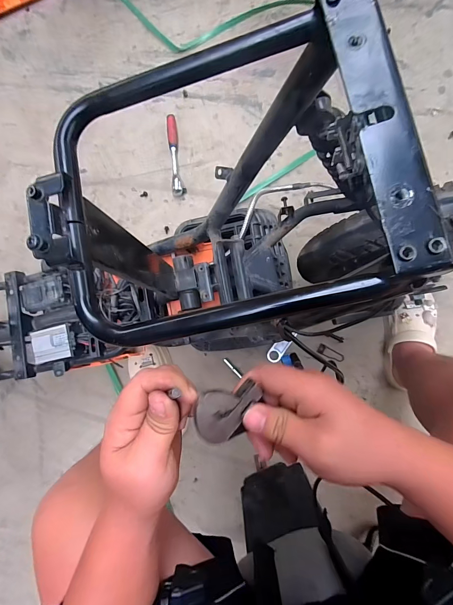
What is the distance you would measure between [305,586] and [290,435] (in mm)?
339

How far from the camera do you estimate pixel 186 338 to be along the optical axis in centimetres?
58.0

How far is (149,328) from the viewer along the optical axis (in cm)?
25.1

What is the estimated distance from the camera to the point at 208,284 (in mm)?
542

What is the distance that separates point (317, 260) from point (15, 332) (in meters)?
0.63

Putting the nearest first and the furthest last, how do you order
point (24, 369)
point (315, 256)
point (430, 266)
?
1. point (430, 266)
2. point (315, 256)
3. point (24, 369)

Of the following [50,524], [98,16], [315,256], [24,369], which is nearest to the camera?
[50,524]

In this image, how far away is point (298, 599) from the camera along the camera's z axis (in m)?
0.40

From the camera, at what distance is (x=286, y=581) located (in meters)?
0.42

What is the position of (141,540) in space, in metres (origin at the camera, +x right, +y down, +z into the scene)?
(-0.069, 0.192, 0.247)

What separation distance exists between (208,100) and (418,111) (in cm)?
59.3

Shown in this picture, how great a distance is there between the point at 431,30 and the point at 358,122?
1.01m

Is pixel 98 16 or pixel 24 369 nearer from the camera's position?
pixel 24 369

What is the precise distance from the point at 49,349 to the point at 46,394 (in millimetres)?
323

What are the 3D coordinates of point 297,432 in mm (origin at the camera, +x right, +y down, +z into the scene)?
(51, 93, 219)

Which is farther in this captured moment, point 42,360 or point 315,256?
point 42,360

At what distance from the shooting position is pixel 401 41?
851 mm

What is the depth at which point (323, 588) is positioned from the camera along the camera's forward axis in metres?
0.40

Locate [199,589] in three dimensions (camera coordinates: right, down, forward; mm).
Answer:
(-24, 256, 272)

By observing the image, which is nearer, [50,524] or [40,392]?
[50,524]

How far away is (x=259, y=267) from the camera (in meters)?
0.56

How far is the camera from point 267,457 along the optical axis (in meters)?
0.25

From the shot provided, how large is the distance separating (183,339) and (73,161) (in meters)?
0.37
